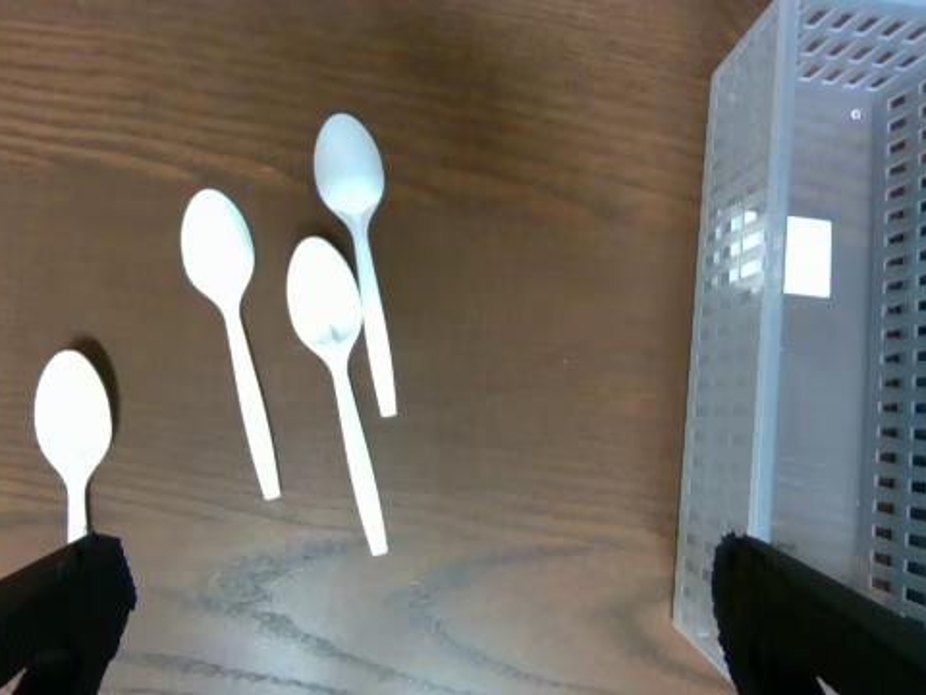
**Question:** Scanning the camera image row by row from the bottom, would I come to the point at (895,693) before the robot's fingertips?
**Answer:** yes

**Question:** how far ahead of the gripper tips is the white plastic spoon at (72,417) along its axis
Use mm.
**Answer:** 202

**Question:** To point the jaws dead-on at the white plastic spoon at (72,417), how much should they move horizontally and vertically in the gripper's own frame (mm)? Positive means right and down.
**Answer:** [-176, 101]

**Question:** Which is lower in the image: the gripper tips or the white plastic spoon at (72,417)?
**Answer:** the gripper tips

